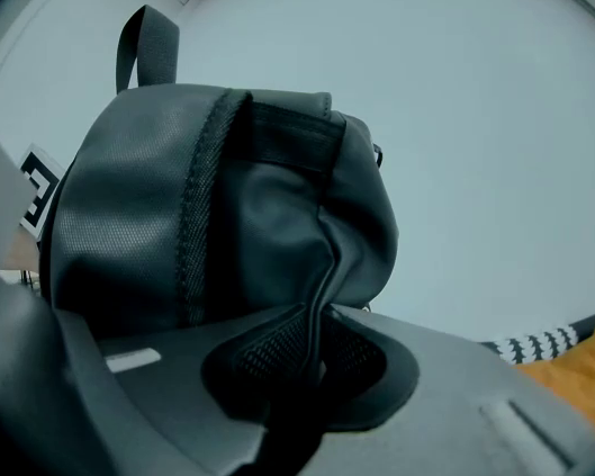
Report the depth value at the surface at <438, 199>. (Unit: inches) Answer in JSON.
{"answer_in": 9.5}

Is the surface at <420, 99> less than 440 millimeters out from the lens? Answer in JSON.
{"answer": true}

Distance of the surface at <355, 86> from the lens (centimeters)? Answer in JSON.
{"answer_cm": 27.0}

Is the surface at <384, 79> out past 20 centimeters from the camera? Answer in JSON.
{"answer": true}

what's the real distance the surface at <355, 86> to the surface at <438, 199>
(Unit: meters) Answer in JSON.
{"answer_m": 0.295}

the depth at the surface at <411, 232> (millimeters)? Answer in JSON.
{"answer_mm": 261}

